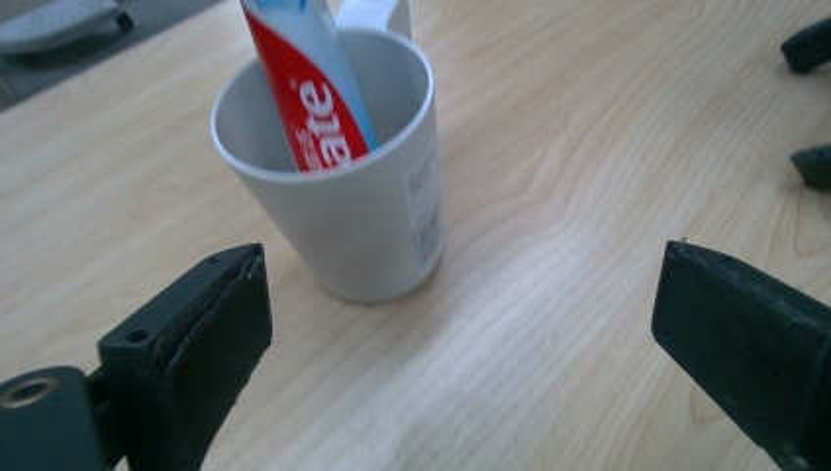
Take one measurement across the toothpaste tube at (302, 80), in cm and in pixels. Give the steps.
Actual size ≈ 2.4 cm
Edge pixels: (273, 90), (347, 65)
Apparent size = √((347 - 273)² + (90 - 65)²) = 78 px
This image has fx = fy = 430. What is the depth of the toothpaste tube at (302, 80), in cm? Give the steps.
Depth = focal length · actual size / apparent size = 430 · 2.4 / 78 = 13.2 cm
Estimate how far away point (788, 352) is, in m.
0.064
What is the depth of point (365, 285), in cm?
19.1
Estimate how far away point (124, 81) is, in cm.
33.8
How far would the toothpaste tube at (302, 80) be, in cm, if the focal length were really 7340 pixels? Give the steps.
Depth = focal length · actual size / apparent size = 7340 · 2.4 / 78 = 225.8 cm
